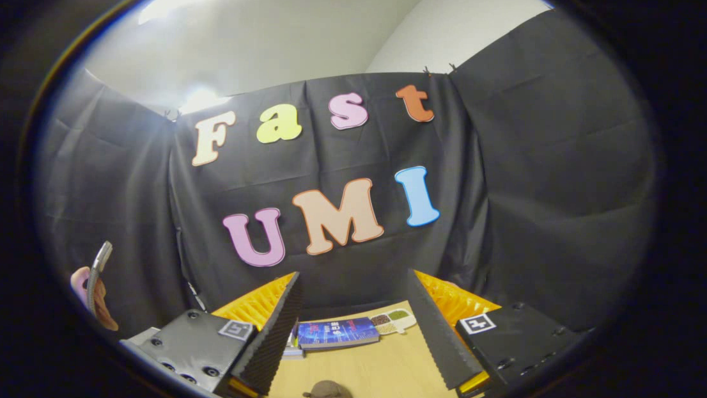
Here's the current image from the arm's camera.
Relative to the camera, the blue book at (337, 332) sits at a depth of 563 mm.
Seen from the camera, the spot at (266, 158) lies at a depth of 946 mm.
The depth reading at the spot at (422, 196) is 947 mm.
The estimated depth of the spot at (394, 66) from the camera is 1903 mm.
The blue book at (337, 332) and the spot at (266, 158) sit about 906 mm from each other.
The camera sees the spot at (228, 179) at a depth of 914 mm.
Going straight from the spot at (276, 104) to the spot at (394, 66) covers 1707 mm.
